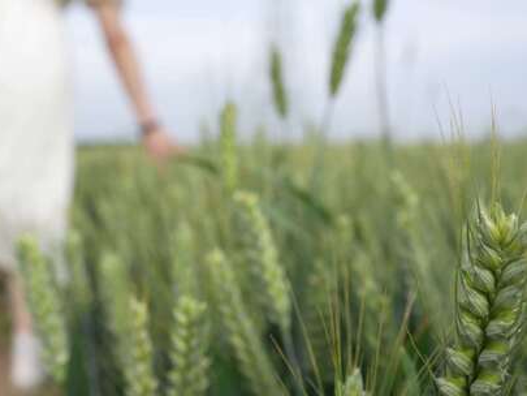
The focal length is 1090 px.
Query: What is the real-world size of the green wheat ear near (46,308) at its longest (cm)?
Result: Roughly 8.5 centimeters.
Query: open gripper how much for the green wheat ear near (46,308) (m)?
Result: Just about 0.016 meters.
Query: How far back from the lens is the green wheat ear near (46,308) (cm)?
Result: 62.0 centimeters, roughly.
